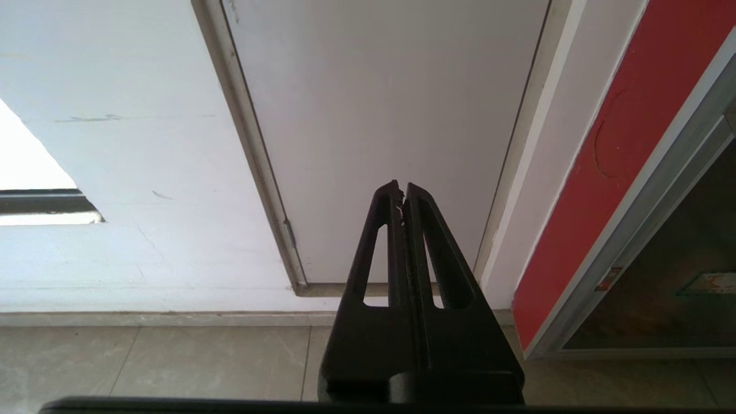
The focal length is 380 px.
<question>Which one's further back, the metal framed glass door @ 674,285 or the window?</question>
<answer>My answer is the window.</answer>
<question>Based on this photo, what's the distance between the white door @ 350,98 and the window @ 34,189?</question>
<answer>My estimate is 85.8 centimeters.</answer>
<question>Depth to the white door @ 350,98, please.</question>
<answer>It's about 69.4 centimeters away.</answer>
